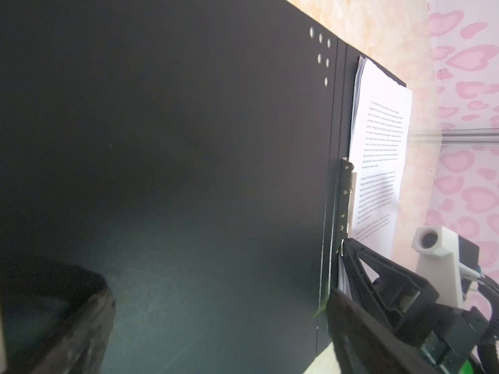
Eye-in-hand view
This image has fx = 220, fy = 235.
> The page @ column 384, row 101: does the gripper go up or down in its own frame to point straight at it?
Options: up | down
up
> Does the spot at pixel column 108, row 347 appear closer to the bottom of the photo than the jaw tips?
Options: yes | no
yes
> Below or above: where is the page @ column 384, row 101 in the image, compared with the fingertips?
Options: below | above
above
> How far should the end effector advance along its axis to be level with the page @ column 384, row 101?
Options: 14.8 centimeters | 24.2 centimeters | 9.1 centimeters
24.2 centimeters
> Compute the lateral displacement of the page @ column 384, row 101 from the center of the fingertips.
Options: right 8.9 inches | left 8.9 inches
right 8.9 inches
